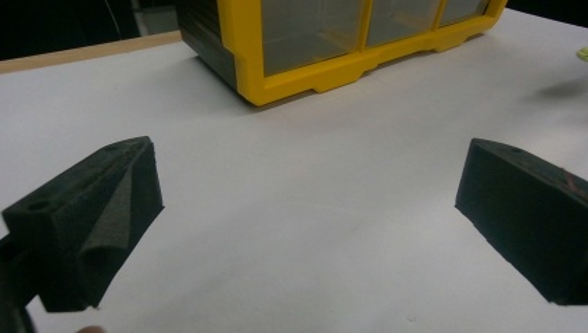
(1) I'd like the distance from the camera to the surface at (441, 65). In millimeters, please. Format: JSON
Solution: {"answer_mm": 353}
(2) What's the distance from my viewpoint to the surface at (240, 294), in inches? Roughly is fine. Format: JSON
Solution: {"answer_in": 6}
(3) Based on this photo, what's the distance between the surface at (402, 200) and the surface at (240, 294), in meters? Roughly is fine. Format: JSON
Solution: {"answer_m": 0.12}
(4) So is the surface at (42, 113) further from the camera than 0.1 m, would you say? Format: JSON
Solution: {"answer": true}
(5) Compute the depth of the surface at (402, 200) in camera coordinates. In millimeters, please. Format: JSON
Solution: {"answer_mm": 197}
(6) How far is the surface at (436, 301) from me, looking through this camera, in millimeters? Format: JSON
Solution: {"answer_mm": 148}
